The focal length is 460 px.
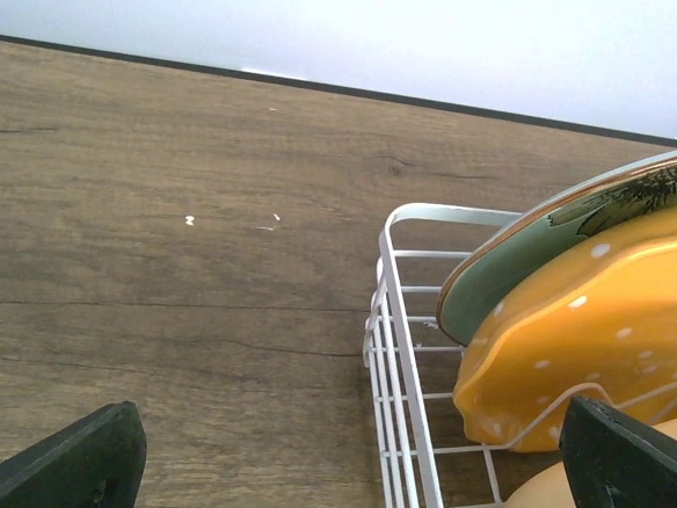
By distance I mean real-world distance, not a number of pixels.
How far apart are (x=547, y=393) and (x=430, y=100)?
36.3 cm

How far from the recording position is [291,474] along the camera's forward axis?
24.6 centimetres

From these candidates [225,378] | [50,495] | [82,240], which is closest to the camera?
[50,495]

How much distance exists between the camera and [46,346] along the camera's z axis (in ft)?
0.836

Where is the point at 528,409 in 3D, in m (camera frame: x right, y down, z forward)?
(0.095, 0.078, 0.221)

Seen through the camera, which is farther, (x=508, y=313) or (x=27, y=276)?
(x=27, y=276)

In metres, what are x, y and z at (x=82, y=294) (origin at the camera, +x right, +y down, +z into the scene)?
(-0.154, 0.024, 0.276)

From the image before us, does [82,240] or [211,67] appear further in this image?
[211,67]

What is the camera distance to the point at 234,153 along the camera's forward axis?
1.200 ft

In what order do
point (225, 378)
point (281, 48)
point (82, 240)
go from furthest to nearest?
point (281, 48) > point (82, 240) > point (225, 378)

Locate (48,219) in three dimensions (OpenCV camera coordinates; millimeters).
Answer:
(-189, -22, 298)

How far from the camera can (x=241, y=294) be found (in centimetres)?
29.9

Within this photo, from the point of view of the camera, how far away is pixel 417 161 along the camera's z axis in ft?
1.343

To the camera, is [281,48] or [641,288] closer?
[641,288]

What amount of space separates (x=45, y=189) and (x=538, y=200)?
400 mm

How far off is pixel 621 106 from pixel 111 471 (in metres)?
0.613

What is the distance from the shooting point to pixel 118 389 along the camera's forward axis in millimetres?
251

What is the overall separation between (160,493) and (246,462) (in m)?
0.044

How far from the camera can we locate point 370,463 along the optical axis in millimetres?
258

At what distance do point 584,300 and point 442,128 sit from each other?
311mm

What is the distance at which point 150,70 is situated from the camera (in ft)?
1.300

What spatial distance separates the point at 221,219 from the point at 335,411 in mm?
155

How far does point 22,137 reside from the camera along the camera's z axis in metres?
0.329
